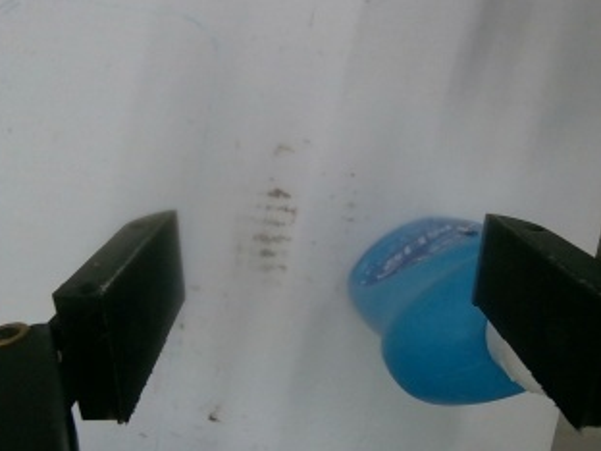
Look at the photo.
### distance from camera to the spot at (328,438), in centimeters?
Its depth is about 32.0 cm.

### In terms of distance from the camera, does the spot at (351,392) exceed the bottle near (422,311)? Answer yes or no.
yes

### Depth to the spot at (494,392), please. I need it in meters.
The depth is 0.151 m.

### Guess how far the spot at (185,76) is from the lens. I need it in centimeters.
Somewhere near 30.7 cm.

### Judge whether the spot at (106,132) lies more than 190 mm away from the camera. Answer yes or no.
yes

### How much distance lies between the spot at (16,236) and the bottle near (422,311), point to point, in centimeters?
Straight line: 30.7 cm.

